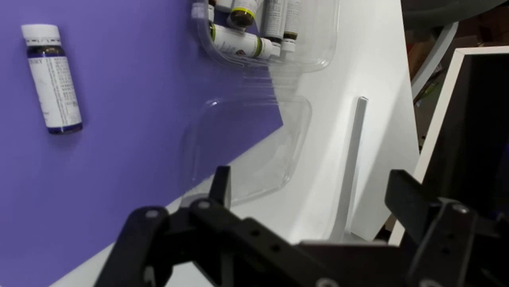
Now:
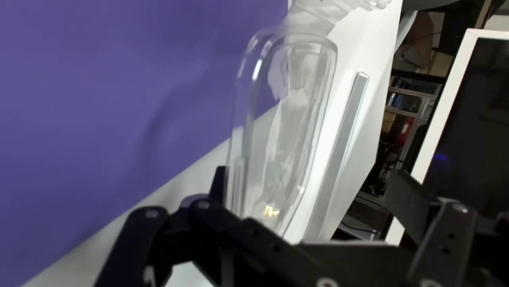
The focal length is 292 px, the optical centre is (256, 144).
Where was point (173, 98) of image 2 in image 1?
[202, 136]
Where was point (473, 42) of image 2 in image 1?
[460, 60]
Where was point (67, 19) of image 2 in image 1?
[155, 113]
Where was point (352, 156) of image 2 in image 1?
[379, 164]
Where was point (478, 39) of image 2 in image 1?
[466, 56]
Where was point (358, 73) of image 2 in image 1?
[359, 97]
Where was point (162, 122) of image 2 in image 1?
[198, 147]
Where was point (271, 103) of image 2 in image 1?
[269, 131]
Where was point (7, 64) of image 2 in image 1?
[138, 132]
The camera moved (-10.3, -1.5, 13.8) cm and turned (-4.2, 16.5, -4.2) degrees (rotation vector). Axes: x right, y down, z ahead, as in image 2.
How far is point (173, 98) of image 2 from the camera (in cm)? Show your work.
Same point in image 1: (202, 136)
Lens distortion: small
With the camera's turn undone = (202, 136) rotated by (4.2, -16.5, 4.2) degrees = (109, 105)
Disparity in x = 109 − 173 = -64 px
Pixels from centre = 109 − 256 = -147 px
Depth = (focal length × move right − pixels from centre × move ahead) ÷ disparity = (292 × (-10.3) − (-147) × 13.8) ÷ (-64) = (-3007.6 − (-2028.6)) ÷ (-64) = -979 ÷ (-64) = 15.3 cm
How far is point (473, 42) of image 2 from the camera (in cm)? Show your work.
Same point in image 1: (460, 60)
Lens distortion: small
With the camera's turn undone = (460, 60) rotated by (4.2, -16.5, 4.2) degrees = (361, 60)
Disparity in x = 361 − 473 = -112 px
Pixels from centre = 361 − 256 = 105 px
Depth = (focal length × move right − pixels from centre × move ahead) ÷ disparity = (292 × (-10.3) − 105 × 13.8) ÷ (-112) = (-3007.6 − 1449) ÷ (-112) = -4456.6 ÷ (-112) = 39.8 cm
